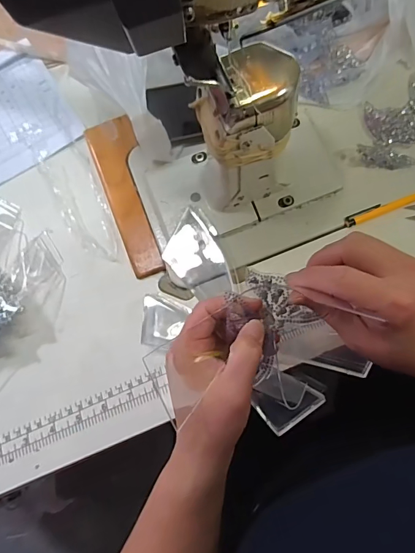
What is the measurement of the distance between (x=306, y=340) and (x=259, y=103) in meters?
0.224

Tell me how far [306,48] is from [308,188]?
0.174 m

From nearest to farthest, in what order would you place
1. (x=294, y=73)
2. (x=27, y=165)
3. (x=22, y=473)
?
(x=294, y=73), (x=22, y=473), (x=27, y=165)

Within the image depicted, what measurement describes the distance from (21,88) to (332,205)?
1.436 feet

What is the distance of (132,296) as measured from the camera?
1.425ft

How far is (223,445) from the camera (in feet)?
0.891

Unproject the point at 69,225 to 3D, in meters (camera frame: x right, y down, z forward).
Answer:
(-0.152, -0.060, 0.472)

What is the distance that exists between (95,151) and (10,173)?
0.385 ft

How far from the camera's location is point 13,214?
19.23 inches

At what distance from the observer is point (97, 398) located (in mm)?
411

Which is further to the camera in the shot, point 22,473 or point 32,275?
point 32,275

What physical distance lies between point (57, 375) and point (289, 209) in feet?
0.957

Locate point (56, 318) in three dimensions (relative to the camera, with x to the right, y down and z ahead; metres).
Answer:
(-0.153, 0.041, 0.443)

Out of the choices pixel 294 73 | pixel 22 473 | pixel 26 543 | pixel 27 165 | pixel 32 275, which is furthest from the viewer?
pixel 26 543

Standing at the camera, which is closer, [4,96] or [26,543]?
[4,96]

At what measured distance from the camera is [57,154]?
50.6cm

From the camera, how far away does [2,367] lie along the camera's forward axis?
1.430 ft

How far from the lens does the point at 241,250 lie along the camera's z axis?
0.423 m

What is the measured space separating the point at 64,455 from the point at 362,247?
333mm

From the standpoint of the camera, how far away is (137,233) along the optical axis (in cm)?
44.6

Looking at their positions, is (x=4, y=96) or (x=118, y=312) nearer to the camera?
(x=118, y=312)

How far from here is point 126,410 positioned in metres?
0.402

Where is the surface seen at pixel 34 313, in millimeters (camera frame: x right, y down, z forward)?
(-176, 36, 448)
